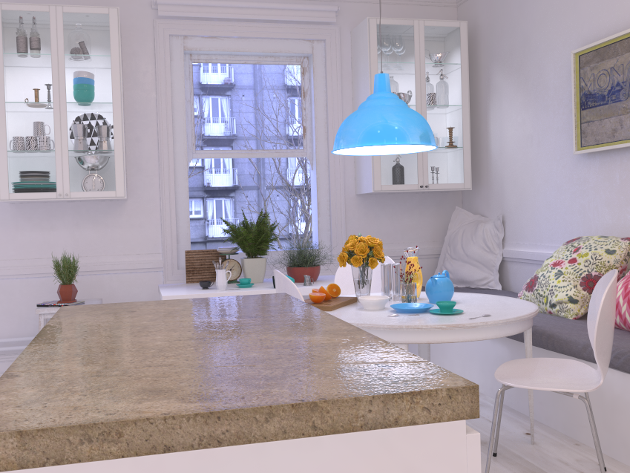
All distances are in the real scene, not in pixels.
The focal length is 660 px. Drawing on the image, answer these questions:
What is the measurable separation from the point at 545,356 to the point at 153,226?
2.94m

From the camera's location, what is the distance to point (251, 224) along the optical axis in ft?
15.2

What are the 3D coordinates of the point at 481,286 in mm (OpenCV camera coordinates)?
(1258, 381, 5022)

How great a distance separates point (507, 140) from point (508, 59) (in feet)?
1.92

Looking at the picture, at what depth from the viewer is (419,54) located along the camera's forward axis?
16.5 ft

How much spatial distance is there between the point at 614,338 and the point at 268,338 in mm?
2261

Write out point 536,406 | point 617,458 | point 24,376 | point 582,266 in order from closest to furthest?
point 24,376
point 617,458
point 536,406
point 582,266

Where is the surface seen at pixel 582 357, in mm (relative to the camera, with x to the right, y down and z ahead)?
(1194, 541, 2997)

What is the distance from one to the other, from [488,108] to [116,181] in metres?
2.85

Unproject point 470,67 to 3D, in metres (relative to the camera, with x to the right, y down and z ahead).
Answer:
(1.26, -1.36, 5.37)

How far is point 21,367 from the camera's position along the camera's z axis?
1.06 m

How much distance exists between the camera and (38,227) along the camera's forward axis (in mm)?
4702

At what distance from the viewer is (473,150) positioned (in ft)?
17.6

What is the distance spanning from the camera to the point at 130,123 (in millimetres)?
4855

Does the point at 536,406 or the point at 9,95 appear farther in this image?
the point at 9,95

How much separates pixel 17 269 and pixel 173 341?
12.7 feet

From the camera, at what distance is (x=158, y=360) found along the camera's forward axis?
1.10 meters

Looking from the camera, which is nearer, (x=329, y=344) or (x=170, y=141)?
(x=329, y=344)

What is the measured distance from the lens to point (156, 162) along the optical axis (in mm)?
4917

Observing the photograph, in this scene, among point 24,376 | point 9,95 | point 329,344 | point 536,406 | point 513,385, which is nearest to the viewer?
point 24,376

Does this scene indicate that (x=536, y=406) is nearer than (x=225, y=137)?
Yes

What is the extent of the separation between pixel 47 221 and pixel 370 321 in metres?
2.98

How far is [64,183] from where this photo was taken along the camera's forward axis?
4.37 m
